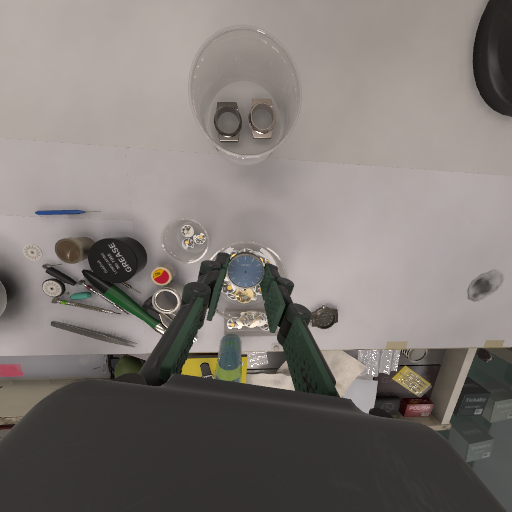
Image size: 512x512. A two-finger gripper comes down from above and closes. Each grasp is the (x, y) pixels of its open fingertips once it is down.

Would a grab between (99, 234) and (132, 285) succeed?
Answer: Yes

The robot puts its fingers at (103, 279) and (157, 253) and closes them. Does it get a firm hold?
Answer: Yes

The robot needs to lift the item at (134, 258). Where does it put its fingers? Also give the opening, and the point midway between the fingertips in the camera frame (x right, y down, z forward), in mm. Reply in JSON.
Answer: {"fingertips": [[108, 230], [138, 283]], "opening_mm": 80, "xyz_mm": [-182, 2, 252]}

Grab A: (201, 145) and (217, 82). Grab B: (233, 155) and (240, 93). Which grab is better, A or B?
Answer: B

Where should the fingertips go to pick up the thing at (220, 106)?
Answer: [[218, 153], [237, 93]]

